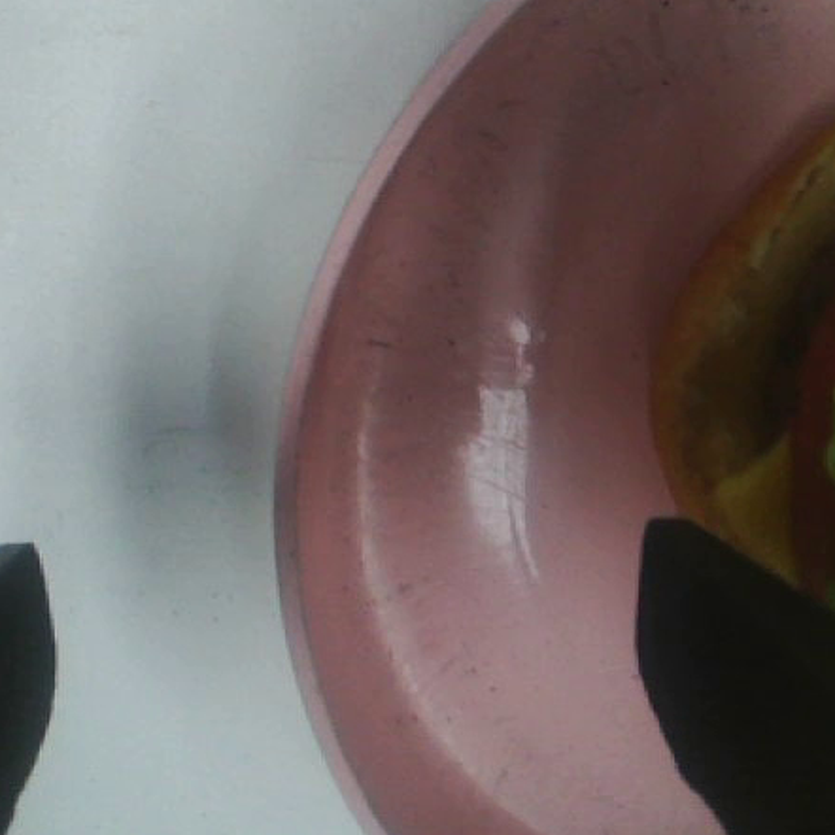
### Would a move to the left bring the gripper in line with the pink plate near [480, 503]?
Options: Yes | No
No

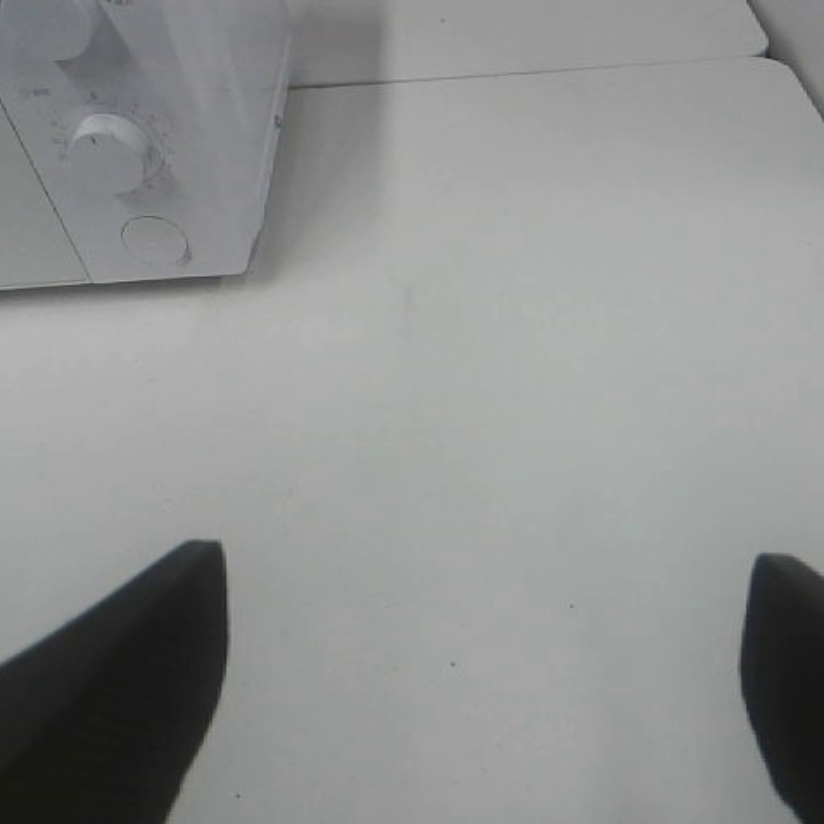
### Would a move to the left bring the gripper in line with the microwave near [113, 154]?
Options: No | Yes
Yes

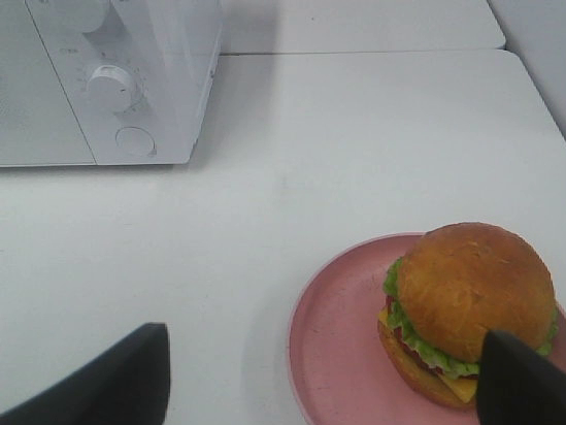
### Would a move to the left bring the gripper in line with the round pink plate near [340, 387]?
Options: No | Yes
No

